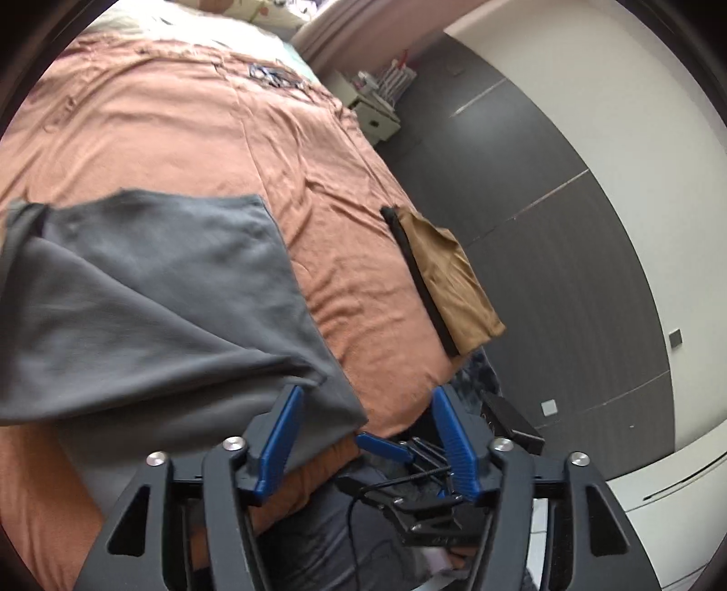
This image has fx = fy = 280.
- farther from camera (the surface at (447, 213) vs the surface at (370, 379)): surface at (447, 213)
- estimated depth of the surface at (455, 420) (m): 0.091
- point-to-point distance the surface at (532, 302)–the surface at (370, 379) (m): 1.242
